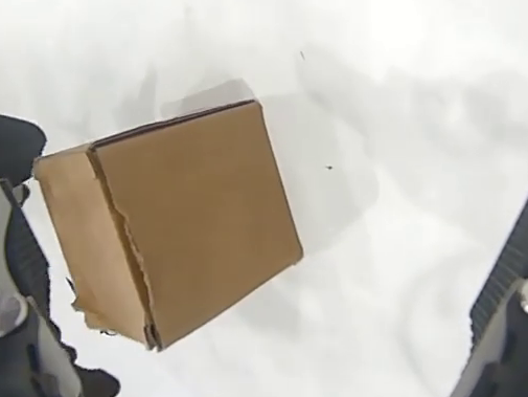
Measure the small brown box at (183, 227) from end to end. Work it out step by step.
Real span ≈ 10.4 cm
Endpoints: (67, 263), (286, 196)
Span in the image = √((286 − 67)² + (263 − 196)²) = 229 px
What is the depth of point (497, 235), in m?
0.163
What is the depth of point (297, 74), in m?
0.206
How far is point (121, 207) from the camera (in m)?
0.180
